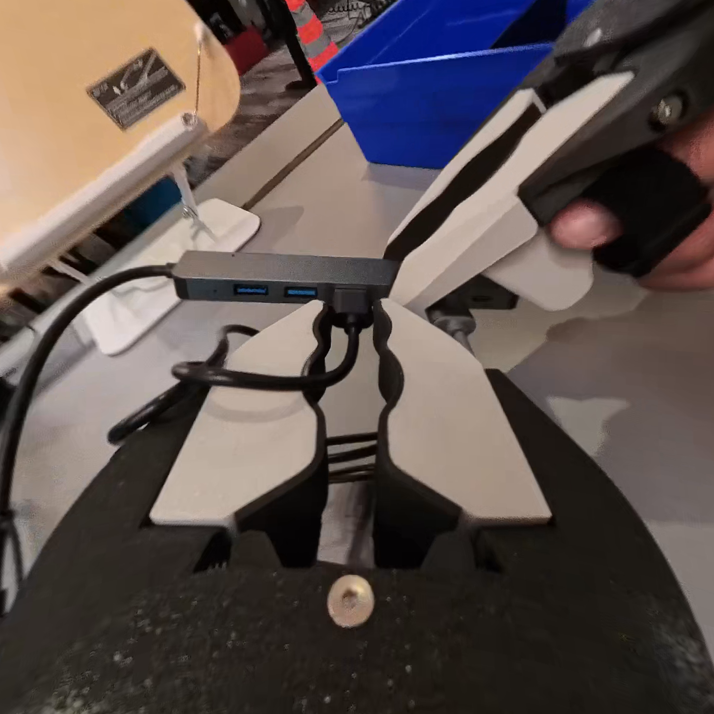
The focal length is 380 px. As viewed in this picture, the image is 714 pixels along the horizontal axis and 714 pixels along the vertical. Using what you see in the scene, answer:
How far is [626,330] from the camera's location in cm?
21.4

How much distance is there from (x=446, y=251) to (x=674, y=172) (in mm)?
65

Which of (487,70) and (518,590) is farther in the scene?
(487,70)

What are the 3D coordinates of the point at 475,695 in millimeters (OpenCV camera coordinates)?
(13, 36, 44)

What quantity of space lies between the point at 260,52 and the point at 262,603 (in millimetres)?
4868

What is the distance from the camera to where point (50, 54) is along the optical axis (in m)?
0.293

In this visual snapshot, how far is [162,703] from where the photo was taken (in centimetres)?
4.4

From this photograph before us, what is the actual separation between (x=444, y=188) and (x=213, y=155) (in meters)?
2.985

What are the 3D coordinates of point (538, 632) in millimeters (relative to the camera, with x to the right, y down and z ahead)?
(22, 33, 48)

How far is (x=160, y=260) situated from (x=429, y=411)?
478 mm

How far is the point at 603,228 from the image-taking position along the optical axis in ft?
0.378

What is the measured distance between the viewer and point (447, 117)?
304 mm

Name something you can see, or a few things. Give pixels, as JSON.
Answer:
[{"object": "black USB cable plug", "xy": [349, 300]}]

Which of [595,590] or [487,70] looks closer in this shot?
[595,590]

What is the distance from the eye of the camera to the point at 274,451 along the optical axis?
75 mm

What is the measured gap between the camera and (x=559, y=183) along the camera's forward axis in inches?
4.18

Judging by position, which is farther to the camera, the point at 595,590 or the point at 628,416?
the point at 628,416

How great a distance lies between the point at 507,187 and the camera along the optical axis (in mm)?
112
